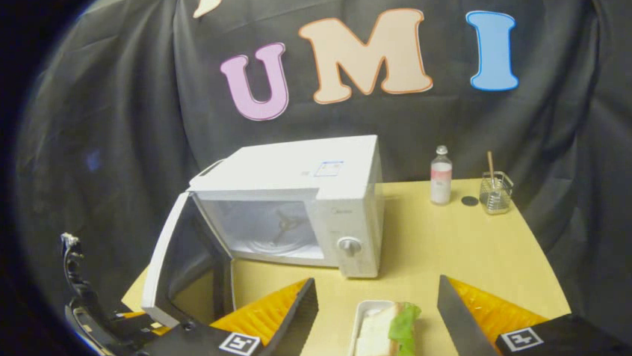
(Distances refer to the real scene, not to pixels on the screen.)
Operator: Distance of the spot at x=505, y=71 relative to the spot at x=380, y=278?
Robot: Approximately 73.5 cm.
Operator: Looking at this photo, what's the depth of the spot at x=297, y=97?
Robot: Approximately 76.1 cm.
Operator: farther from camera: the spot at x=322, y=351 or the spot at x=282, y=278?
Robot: The spot at x=282, y=278.
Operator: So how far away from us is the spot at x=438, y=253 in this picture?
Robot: Approximately 47.7 cm.
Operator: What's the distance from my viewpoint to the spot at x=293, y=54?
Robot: Approximately 68.0 cm.
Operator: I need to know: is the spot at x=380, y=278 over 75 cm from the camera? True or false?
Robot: False.
